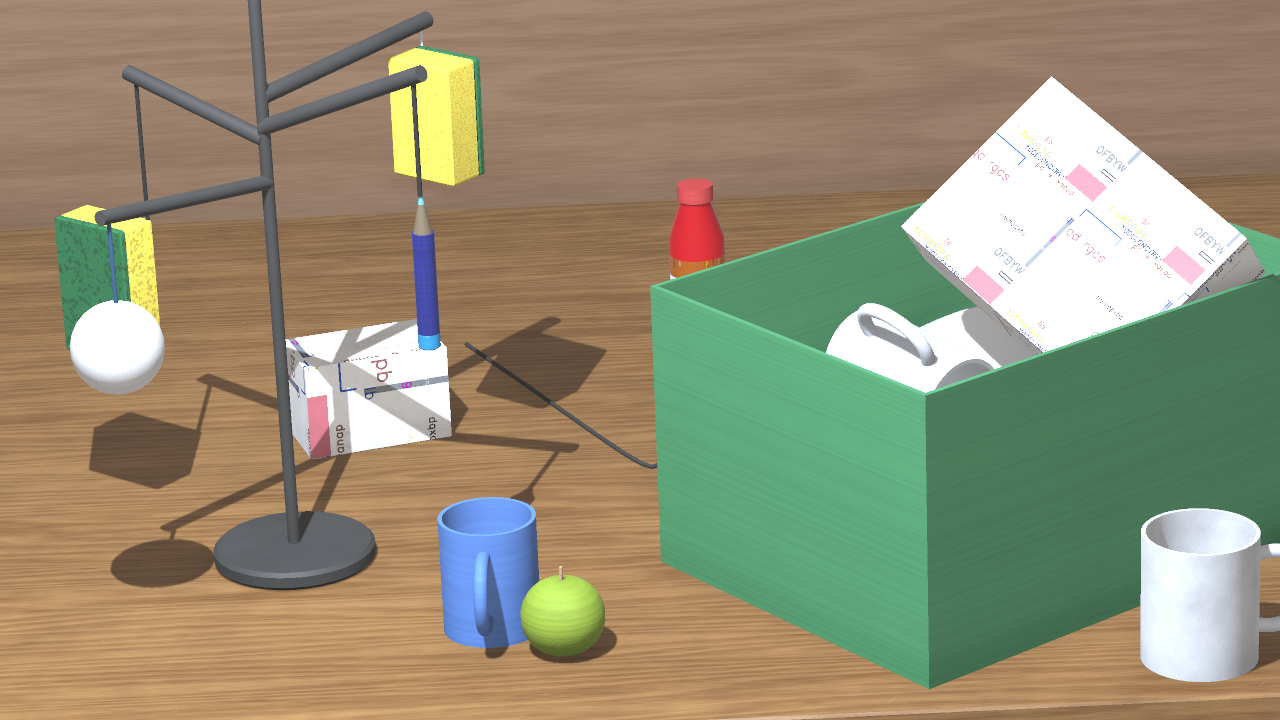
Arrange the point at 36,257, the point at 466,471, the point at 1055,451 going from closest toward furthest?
the point at 1055,451 < the point at 466,471 < the point at 36,257

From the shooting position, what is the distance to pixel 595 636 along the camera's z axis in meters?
2.936

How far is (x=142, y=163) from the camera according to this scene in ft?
10.159

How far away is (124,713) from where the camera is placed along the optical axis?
113.83 inches

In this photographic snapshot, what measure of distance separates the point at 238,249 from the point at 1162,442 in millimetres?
1127

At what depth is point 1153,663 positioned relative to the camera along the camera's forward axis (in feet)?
9.479

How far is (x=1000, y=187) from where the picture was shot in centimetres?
304.7

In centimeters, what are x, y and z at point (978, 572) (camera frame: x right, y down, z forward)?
(23.6, 14.8, 287.9)

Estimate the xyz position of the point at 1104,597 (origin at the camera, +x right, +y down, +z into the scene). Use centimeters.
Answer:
(33.3, 17.0, 296.8)

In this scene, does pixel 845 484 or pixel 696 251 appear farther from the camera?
pixel 696 251

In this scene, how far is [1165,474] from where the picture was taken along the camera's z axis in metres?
2.974

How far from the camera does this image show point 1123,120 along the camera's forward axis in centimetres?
386.4

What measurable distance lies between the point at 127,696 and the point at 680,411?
1.489 ft

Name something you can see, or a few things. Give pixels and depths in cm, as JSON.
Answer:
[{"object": "ball", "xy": [117, 347], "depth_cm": 289.5}]

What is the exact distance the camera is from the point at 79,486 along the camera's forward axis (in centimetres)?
328.1

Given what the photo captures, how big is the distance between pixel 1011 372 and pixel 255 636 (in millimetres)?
589

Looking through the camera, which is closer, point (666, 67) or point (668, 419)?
point (668, 419)

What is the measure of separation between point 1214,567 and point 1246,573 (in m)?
0.028
